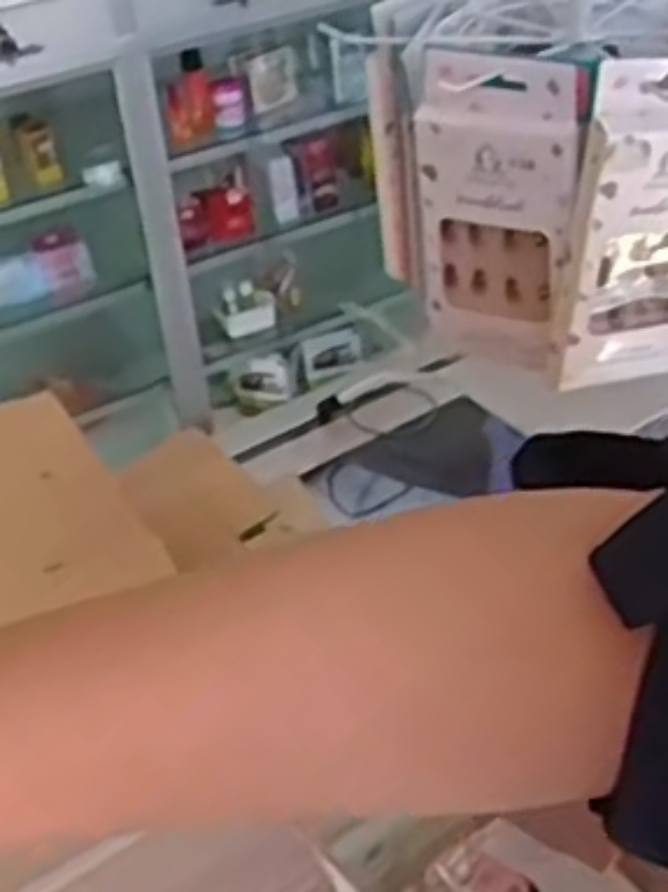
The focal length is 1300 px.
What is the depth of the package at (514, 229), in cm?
55.7
